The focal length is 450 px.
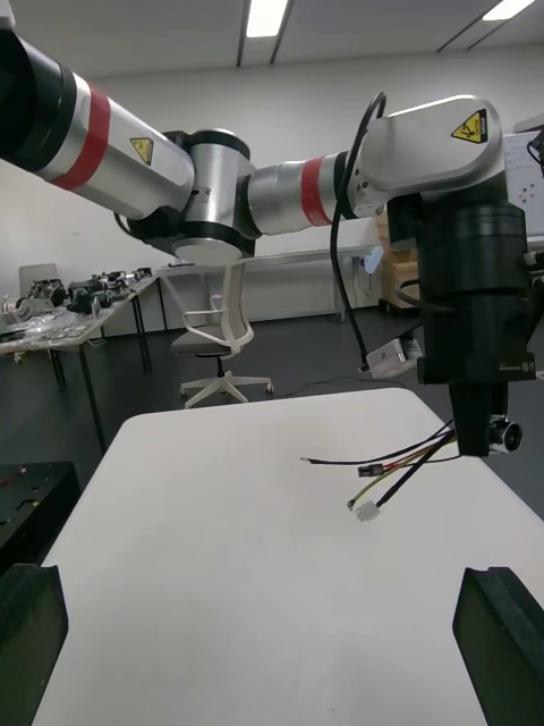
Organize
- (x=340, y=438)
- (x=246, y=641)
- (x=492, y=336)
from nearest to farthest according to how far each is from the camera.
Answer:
(x=492, y=336), (x=246, y=641), (x=340, y=438)

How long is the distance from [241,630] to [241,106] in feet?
16.22

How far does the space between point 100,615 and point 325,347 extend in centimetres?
373.2

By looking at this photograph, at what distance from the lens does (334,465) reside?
812mm

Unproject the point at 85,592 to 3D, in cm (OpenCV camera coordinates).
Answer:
(-23.4, 29.7, 57.4)

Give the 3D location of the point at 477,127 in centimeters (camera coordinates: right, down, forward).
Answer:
(14.6, -16.3, 30.4)

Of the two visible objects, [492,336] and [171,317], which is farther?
[171,317]

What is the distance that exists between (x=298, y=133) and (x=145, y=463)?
4.58 metres

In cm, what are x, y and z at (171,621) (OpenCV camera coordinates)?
(-11.1, 30.3, 52.0)

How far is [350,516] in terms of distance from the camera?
672mm

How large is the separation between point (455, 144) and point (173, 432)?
833mm

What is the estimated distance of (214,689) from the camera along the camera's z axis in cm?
43.8

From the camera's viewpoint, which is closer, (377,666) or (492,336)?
(492,336)

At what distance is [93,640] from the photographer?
0.50m

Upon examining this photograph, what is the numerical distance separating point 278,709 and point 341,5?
444.4 centimetres

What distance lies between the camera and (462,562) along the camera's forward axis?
56.6 cm

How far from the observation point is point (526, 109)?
471.0cm

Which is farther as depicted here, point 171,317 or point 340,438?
point 171,317

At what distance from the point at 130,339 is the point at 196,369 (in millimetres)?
1396

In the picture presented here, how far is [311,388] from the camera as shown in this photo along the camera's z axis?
3.26 meters

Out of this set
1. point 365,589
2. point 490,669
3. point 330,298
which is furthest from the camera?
point 330,298

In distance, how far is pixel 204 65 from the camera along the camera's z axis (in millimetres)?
4270

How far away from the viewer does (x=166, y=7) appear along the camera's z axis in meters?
3.21
